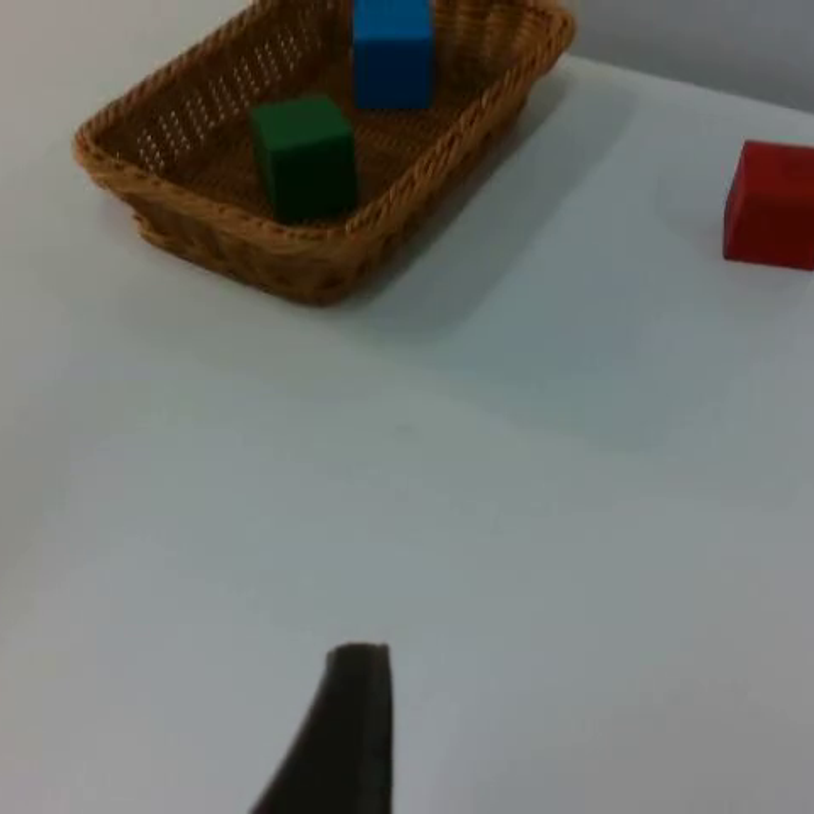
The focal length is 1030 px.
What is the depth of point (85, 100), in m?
0.725
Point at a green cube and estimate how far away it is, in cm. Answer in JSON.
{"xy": [304, 156], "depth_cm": 57.8}
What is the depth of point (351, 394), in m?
0.533
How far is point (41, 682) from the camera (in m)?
0.431
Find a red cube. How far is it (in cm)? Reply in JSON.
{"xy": [780, 204], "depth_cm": 55.5}
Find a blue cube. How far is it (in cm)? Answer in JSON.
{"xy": [392, 48], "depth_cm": 65.1}
